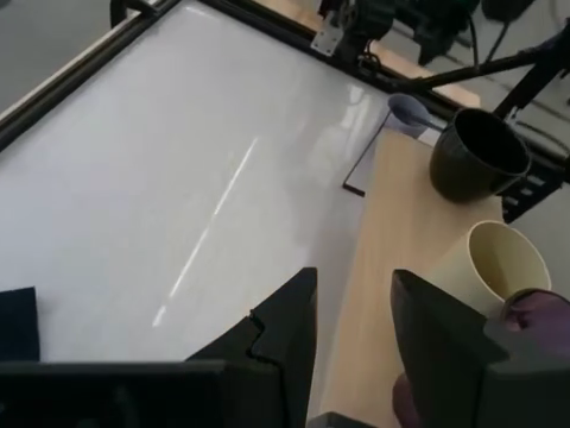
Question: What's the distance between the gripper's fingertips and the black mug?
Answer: Approximately 0.364 m

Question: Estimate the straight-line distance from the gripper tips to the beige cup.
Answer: Approximately 0.248 m

